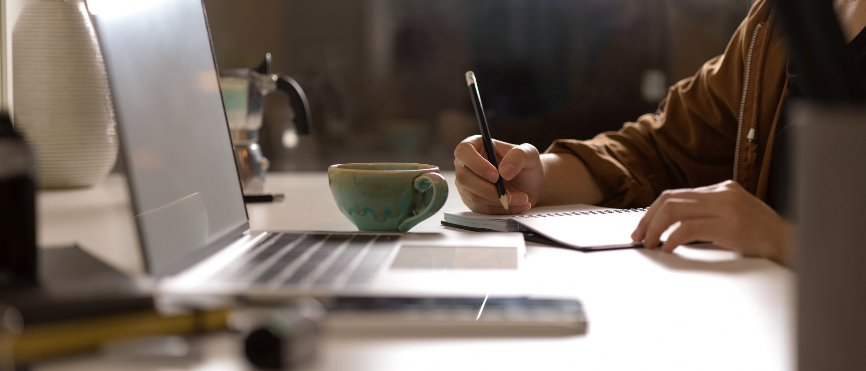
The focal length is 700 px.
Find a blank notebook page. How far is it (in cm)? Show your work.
Position in the image: (589, 229)
Endpoints: (514, 219), (674, 229)
Apparent size = sqrt((674 - 514)^2 + (229 - 219)^2) = 160 px
True size: about 14.1 cm
Distance = focal length * true size / apparent size = 700 * 14.1 / 160 = 61.7 cm
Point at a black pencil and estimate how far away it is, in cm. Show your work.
Position in the image: (487, 135)
Endpoints: (468, 71), (507, 213)
Apparent size = sqrt((507 - 468)^2 + (213 - 71)^2) = 147 px
True size: about 14.7 cm
Distance = focal length * true size / apparent size = 700 * 14.7 / 147 = 70.0 cm
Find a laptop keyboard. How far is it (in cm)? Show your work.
Position in the image: (313, 259)
Endpoints: (219, 275), (396, 246)
Apparent size = sqrt((396 - 219)^2 + (275 - 246)^2) = 179 px
True size: about 12.0 cm
Distance = focal length * true size / apparent size = 700 * 12.0 / 179 = 46.9 cm
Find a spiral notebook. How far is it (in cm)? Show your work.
Position in the image: (563, 225)
Endpoints: (441, 221), (672, 230)
Apparent size = sqrt((672 - 441)^2 + (230 - 221)^2) = 231 px
True size: about 21.0 cm
Distance = focal length * true size / apparent size = 700 * 21.0 / 231 = 63.6 cm
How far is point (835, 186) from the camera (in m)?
0.291
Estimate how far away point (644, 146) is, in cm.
91.0
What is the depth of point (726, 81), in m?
0.872
